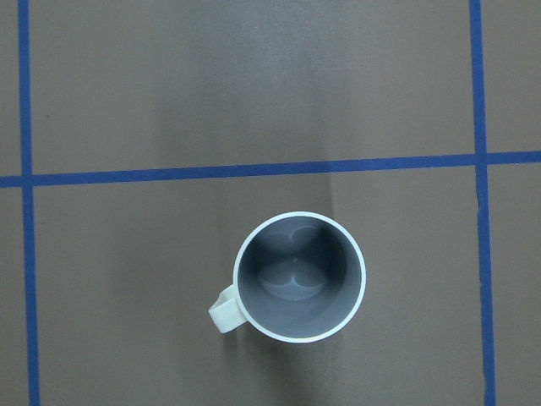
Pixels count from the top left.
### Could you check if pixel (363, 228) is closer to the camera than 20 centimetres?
no

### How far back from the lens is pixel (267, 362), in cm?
34.6 centimetres

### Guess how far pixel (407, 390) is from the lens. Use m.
0.344 metres

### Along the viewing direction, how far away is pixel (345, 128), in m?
0.344 metres

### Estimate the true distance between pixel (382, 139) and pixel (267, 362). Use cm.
22.2 centimetres

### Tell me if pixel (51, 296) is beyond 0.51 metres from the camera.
no

